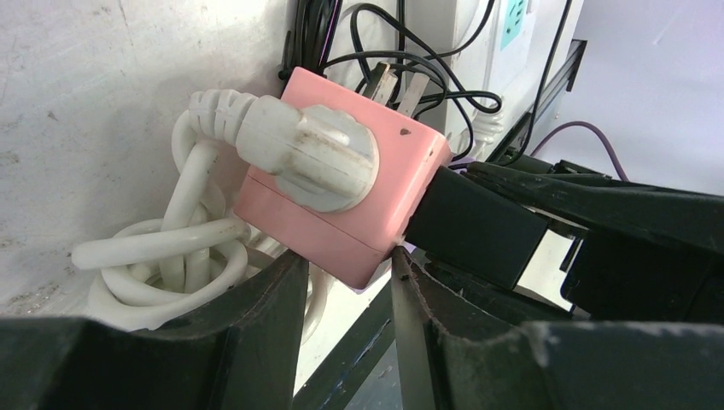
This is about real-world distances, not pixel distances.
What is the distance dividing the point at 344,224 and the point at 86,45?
0.087 metres

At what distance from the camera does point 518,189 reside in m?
0.132

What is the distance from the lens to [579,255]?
16.8cm

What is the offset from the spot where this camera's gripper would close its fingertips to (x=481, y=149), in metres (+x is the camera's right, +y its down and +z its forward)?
(0.117, -0.072, 0.193)

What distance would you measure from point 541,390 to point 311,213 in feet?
0.333

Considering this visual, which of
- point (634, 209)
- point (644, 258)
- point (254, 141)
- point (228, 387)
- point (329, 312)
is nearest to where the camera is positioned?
point (228, 387)

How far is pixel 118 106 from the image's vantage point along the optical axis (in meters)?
0.109

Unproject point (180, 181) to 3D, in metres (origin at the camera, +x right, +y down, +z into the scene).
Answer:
(-0.053, -0.008, 0.109)

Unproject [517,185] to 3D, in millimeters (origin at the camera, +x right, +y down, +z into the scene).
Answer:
(57, -9, 133)

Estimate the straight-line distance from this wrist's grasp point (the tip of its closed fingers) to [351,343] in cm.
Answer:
22.7

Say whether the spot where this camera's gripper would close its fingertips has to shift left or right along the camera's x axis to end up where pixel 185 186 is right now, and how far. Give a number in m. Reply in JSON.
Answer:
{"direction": "left", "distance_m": 0.046}

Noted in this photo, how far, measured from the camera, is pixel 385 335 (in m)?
0.412

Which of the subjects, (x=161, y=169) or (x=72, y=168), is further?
(x=161, y=169)

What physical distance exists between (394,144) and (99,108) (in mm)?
88

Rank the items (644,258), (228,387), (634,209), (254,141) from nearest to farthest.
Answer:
(228,387)
(254,141)
(634,209)
(644,258)

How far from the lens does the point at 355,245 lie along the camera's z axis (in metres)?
0.123

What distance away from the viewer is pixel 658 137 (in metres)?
0.624

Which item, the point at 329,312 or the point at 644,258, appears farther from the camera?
the point at 329,312

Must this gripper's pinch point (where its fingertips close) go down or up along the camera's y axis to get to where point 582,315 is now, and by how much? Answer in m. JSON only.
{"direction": "down", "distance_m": 0.030}

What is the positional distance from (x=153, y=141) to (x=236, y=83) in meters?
0.037

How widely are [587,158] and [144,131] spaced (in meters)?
0.797

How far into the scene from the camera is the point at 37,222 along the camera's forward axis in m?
0.106

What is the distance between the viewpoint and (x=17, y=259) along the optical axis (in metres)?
0.106

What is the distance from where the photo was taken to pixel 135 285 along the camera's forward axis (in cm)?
10.3

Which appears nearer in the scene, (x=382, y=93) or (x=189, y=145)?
(x=189, y=145)

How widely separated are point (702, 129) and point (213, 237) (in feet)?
2.490

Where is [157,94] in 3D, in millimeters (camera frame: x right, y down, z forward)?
(-65, -37, 117)
